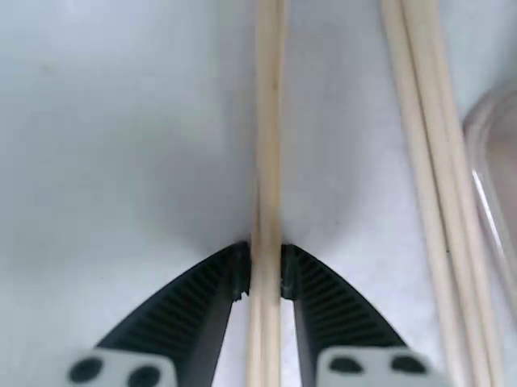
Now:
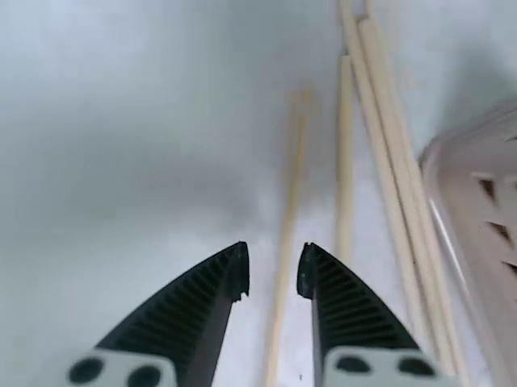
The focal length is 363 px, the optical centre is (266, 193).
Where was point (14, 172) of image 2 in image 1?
out of view
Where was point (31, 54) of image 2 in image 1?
out of view
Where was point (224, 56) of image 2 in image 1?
out of view
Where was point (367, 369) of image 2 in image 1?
on the gripper
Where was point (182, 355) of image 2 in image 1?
on the gripper
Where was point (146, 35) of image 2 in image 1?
out of view
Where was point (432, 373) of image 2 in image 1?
on the gripper
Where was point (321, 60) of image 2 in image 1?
out of view
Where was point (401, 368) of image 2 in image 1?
on the gripper
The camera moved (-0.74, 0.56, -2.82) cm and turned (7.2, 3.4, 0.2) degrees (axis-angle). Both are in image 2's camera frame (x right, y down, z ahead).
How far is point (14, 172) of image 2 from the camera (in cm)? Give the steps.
In image 1: out of view, so can't triangulate
Depth: about 13.1 cm
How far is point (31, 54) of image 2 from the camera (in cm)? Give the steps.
In image 1: out of view, so can't triangulate
Depth: about 12.4 cm
